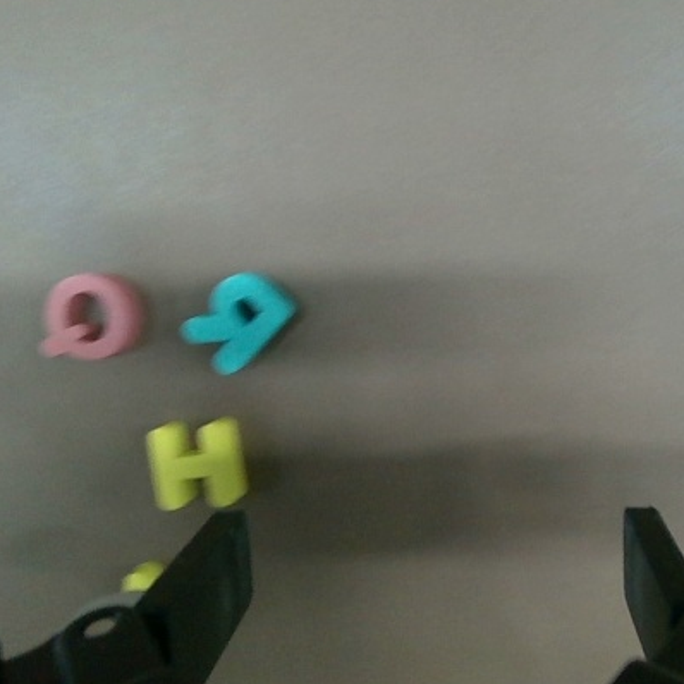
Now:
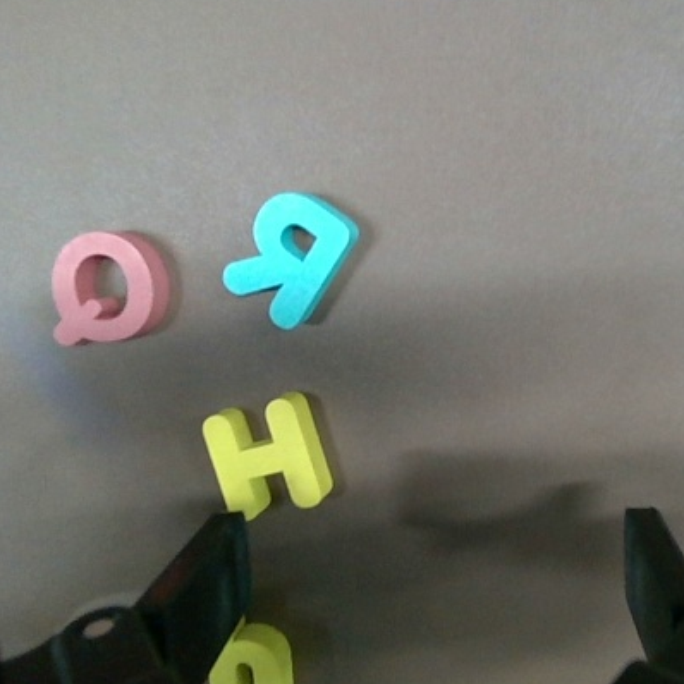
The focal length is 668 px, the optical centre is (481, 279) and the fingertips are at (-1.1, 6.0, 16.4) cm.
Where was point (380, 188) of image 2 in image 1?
[322, 275]
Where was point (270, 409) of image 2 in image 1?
[204, 430]
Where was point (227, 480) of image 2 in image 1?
[160, 478]
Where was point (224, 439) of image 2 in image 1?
[162, 447]
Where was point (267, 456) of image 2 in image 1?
[196, 464]
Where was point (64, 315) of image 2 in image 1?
[49, 334]
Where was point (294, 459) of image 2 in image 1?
[219, 468]
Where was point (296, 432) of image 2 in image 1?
[224, 448]
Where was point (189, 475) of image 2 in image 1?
[133, 467]
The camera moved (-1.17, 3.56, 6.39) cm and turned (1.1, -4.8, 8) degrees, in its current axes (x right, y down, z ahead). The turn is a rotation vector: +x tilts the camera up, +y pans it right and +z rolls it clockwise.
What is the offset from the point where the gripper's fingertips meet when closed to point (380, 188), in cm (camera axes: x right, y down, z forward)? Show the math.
Match in image 1: (322, 275)
Lens distortion: small
Without the rotation = (322, 275) rotated by (-1.1, 4.8, -8) degrees = (382, 306)
Disparity in y = 306 - 188 = 118 px
Pixels from centre = 306 - 279 = 27 px
Depth = (focal length · move down - pixels from centre · move ahead) / disparity = (668 · 3.56 - 27 · 6.39) / 118 = (2378.08 - 172.53) / 118 = 2205.55 / 118 = 18.7 cm
Right of the camera = (x - centre x) · depth / focal length = (380 - 481) · 18.7 / 668 = -2.8 cm
Down from the camera = (y - centre y) · depth / focal length = (188 - 279) · 18.7 / 668 = -2.5 cm
Offset = (right, down, depth) - fingertips = (-2.8, -2.5, 18.7) - (-1.1, 6.0, 16.4) = (-1.7, -8.5, 2.3) cm
Between the fingers? no
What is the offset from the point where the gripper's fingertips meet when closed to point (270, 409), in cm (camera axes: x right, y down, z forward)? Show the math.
Match in image 1: (204, 430)
Lens distortion: small
Without the rotation = (204, 430) rotated by (-1.1, 4.8, -8) degrees = (290, 471)
Disparity in y = 471 - 409 = 62 px
Pixels from centre = 471 - 279 = 192 px
Depth = (focal length · move down - pixels from centre · move ahead) / disparity = (668 · 3.56 - 192 · 6.39) / 62 = (2378.08 - 1226.88) / 62 = 1151.2 / 62 = 18.6 cm
Right of the camera = (x - centre x) · depth / focal length = (270 - 481) · 18.6 / 668 = -5.9 cm
Down from the camera = (y - centre y) · depth / focal length = (409 - 279) · 18.6 / 668 = 3.6 cm
Offset = (right, down, depth) - fingertips = (-5.9, 3.6, 18.6) - (-1.1, 6.0, 16.4) = (-4.8, -2.4, 2.2) cm
Between the fingers? no
